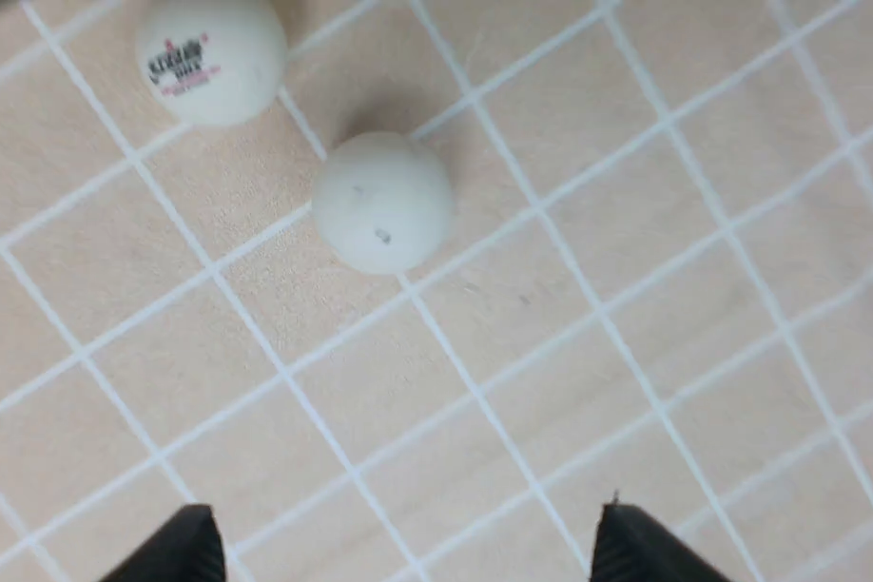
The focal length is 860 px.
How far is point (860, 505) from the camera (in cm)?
29.8
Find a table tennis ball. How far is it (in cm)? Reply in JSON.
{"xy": [212, 41], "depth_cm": 21.6}
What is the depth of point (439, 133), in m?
0.263
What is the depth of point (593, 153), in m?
0.268
